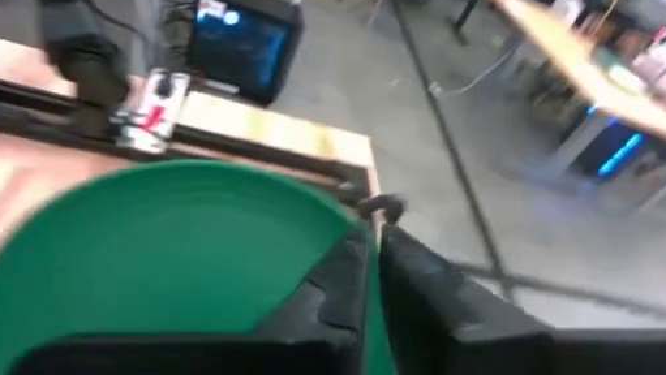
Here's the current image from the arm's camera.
What is the depth value of the green plate @ (177, 264)? Round it. Write numbers in words.
Twenty-five centimetres

Tell me: the point at (415, 373) or the point at (584, 69), which is nearer the camera?
The point at (415, 373)

Give me the depth of the point at (166, 189). Round it. Write numbers in words.
Twenty-three centimetres

Quick one: depth of the point at (432, 54)? Round it. Write numbers in words.
Three hundred sixty-seven centimetres

